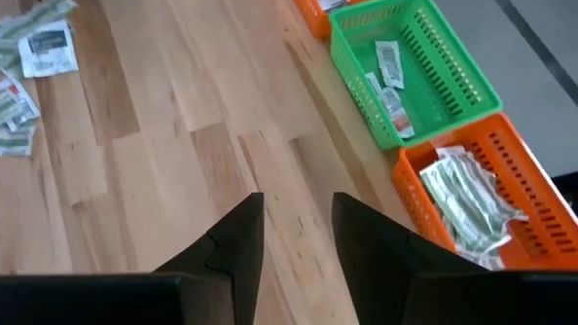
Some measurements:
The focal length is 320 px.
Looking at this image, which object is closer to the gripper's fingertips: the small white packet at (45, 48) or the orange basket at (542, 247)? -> the orange basket
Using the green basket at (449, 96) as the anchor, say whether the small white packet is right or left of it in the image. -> left
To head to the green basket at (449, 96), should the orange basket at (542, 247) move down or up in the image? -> up
